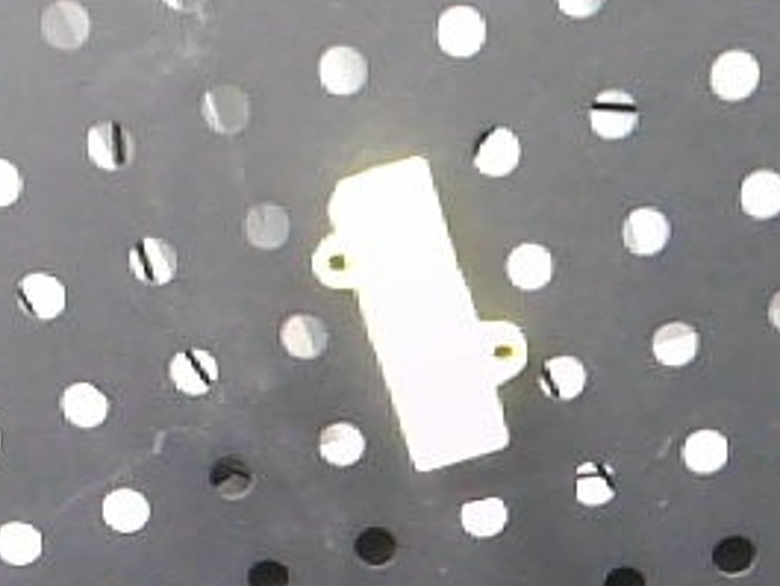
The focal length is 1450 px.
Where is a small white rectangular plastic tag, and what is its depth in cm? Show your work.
Position in the image: (425, 322)
Edge pixels: (353, 177), (493, 452)
Apparent span = √((493 - 353)² + (452 - 177)²) = 309 px
Real span ≈ 3.9 cm
Depth = focal length × real span / apparent span = 1450 × 3.9 / 309 = 18.3 cm
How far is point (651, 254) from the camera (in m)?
0.19
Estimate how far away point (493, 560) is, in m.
0.20
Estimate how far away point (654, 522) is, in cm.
19.7
